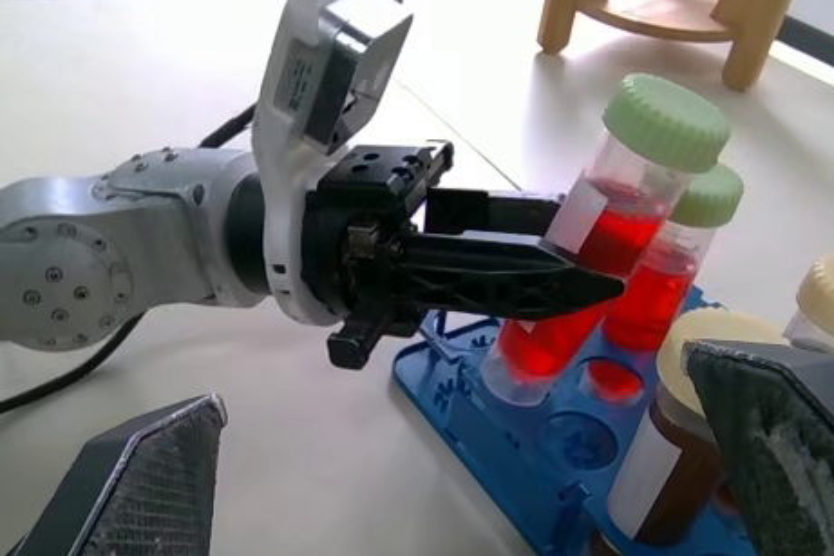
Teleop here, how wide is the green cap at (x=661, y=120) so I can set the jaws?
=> Something like 34 mm.
